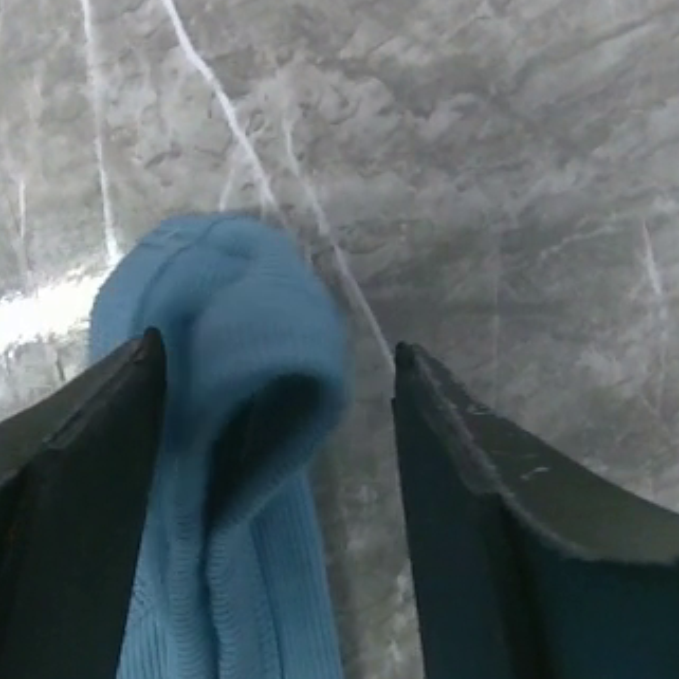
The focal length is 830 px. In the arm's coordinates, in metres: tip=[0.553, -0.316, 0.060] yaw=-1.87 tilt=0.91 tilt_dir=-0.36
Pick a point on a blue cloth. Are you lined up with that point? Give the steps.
Blue cloth: pixel (231, 665)
Where the gripper would land if lowered straight down: (275, 353)
Gap right in the picture ≈ -0.008 m
Gap up in the picture ≈ -0.065 m
Picture right, in the arm's axes = (cos(yaw), sin(yaw)) = (cos(-1.87), sin(-1.87)) = (-0.295, -0.956)
Picture up, in the arm's axes = (-sin(yaw), cos(yaw)) = (0.956, -0.295)
Move = gap right × picture right + gap up × picture up = -0.008 × (-0.295, -0.956) + (-0.065) × (0.956, -0.295) = (-0.060, 0.027) m
Target = tip + move = (0.553, -0.316) + (-0.060, 0.027) = (0.493, -0.289) m
Length of the move = √((-0.060)² + 0.027²) = 0.066 m
Lined up (within 0.02 m)? 0.066 ≥ 0.02, so no
